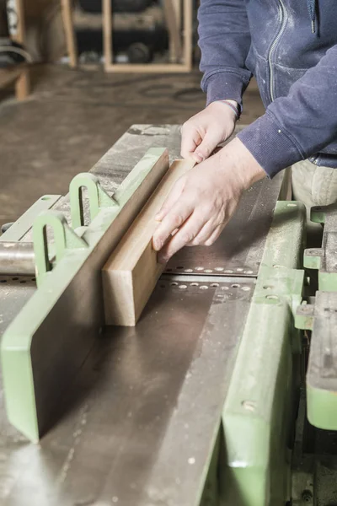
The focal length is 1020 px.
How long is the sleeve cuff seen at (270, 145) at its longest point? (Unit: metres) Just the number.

0.09

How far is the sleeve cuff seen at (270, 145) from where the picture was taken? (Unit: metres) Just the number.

1.55

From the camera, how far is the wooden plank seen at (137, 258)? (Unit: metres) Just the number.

1.47

